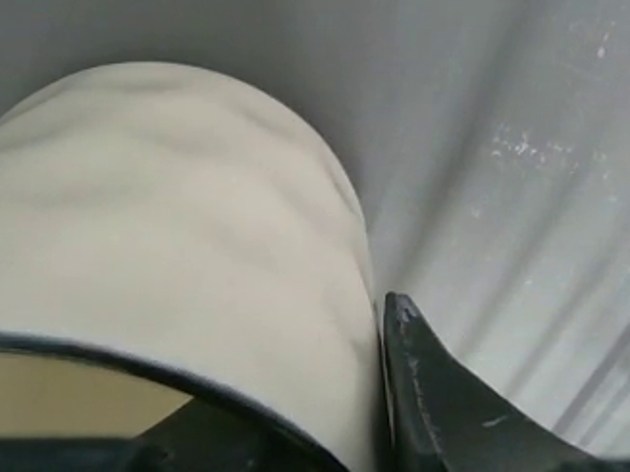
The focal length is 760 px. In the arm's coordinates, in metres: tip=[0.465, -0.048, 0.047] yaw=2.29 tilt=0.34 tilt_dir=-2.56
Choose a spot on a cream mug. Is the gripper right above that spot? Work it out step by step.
Cream mug: at (147, 234)
Spot straight below the gripper: (353, 311)
Error right in the picture ≈ -0.026 m
Error up in the picture ≈ 0.043 m
Picture right, in the arm's axes = (cos(yaw), sin(yaw)) = (cos(2.29), sin(2.29)) = (-0.659, 0.752)
Picture up, in the arm's axes = (-sin(yaw), cos(yaw)) = (-0.752, -0.659)
Move = error right × picture right + error up × picture up = -0.026 × (-0.659, 0.752) + 0.043 × (-0.752, -0.659) = (-0.015, -0.048) m
Goal = tip + move = (0.465, -0.048) + (-0.015, -0.048) = (0.450, -0.096) m
Distance to move = √((-0.015)² + (-0.048)²) = 0.050 m
Lined up (within 0.02 m)? 0.050 ≥ 0.02, so no
